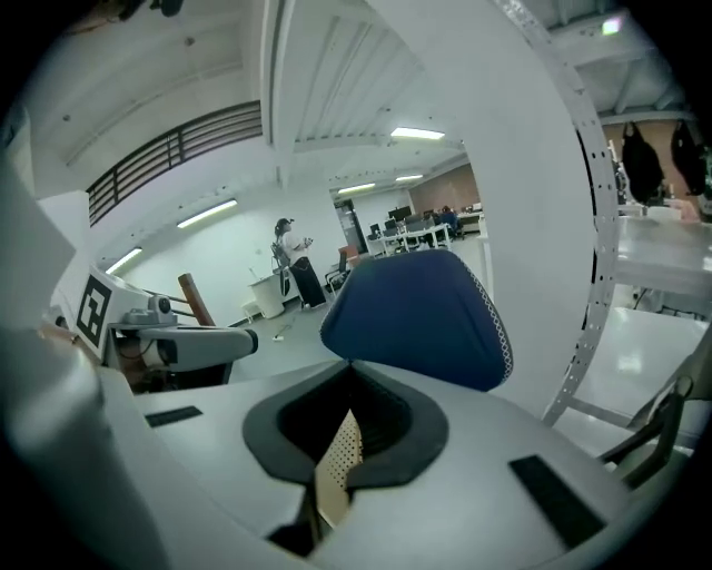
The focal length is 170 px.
The point at (296,146) is how far from the camera?
1) 213 cm
2) 473 cm
3) 143 cm
4) 318 cm
1

Tell me how far it is between the point at (490,227) and the point at (340,168).
1) 432 cm
2) 864 cm
3) 216 cm
1

Need to know how much deeper the point at (221,262) is than the point at (490,227).
1) 147 cm
2) 269 cm
2

Distance of the point at (401,301) from the lens?
1) 35 cm
2) 17 cm
3) 8 cm
4) 74 cm
1

